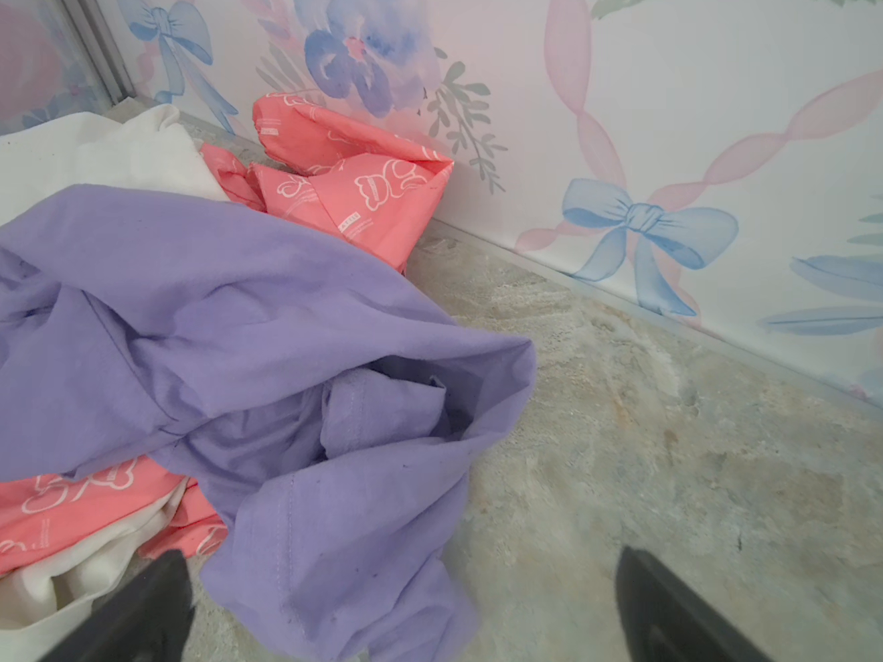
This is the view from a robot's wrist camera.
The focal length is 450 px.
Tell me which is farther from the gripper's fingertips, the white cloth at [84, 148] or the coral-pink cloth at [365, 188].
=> white cloth
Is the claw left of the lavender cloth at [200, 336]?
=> No
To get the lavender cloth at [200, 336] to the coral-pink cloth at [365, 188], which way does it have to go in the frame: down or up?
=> up
